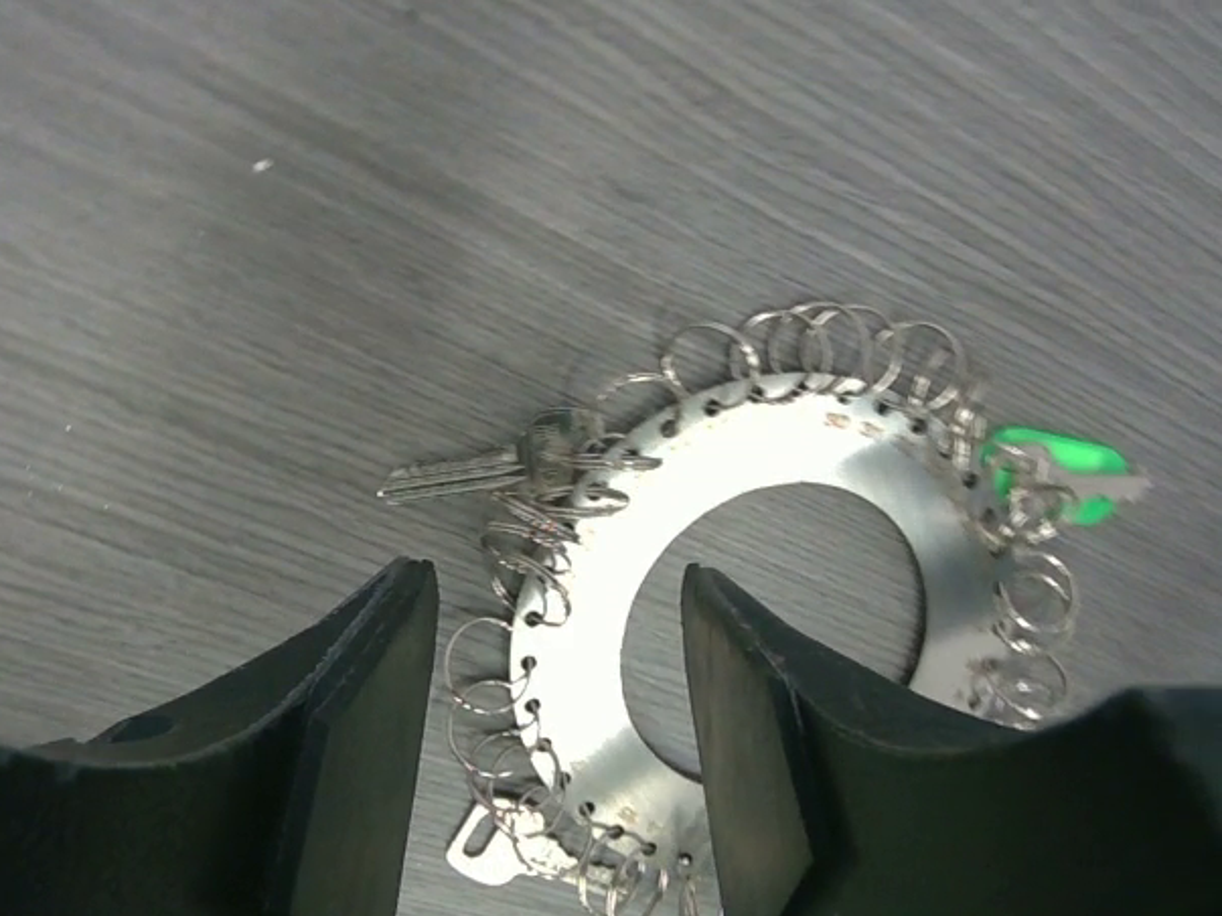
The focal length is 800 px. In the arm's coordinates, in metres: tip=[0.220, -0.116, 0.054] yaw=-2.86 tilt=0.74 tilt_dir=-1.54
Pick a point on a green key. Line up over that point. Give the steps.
Green key: at (1089, 467)
Spot straight below the gripper: (521, 540)
Gap right in the picture ≈ 0.158 m
Gap up in the picture ≈ 0.013 m
Picture right, in the arm's axes = (cos(yaw), sin(yaw)) = (cos(-2.86), sin(-2.86)) = (-0.961, -0.278)
Picture up, in the arm's axes = (-sin(yaw), cos(yaw)) = (0.278, -0.961)
Move = gap right · picture right + gap up · picture up = 0.158 · (-0.961, -0.278) + 0.013 · (0.278, -0.961) = (-0.148, -0.056) m
Goal = tip + move = (0.220, -0.116) + (-0.148, -0.056) = (0.072, -0.172) m
Length of the move = √((-0.148)² + (-0.056)²) = 0.158 m
Lined up before the move (within 0.02 m)? 0.158 ≥ 0.02, so no
